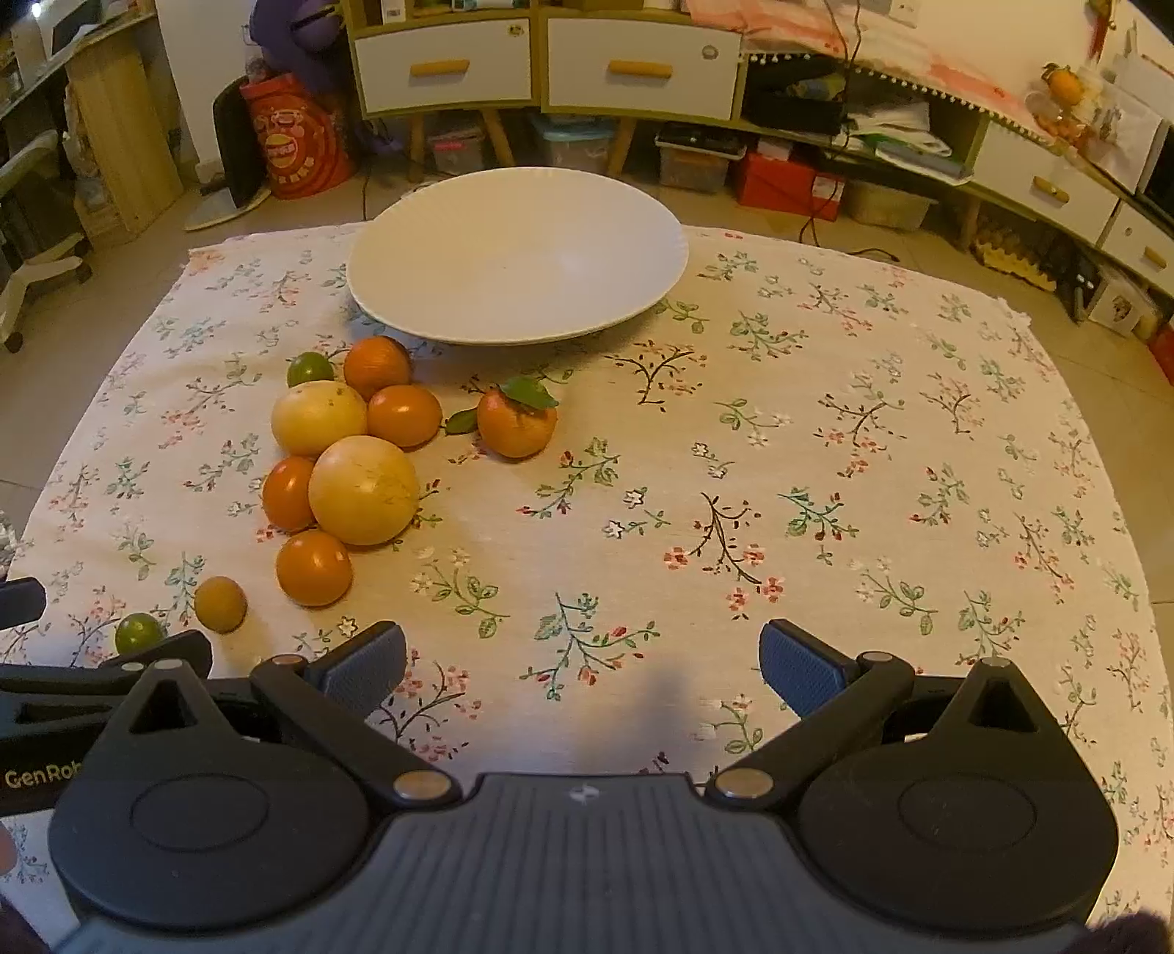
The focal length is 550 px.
**Question:** Tell which is farther away: the green leaf seen at (519,389) or the ribbed white plate.
**Answer:** the ribbed white plate

**Question:** Width of the smooth orange fruit seen at (511,428) please. (Unit: cm) No need to be exact.
**Answer:** ~4cm

**Question:** How far apart are the floral cloth seen at (850,448) and the ribbed white plate seen at (499,256) in real space, point to point, in cm? No need to be exact.
**Answer:** ~26cm

**Question:** What depth would a depth sensor at the camera report for the smooth orange fruit seen at (511,428), in cm? No need to be exact.
**Answer:** ~25cm

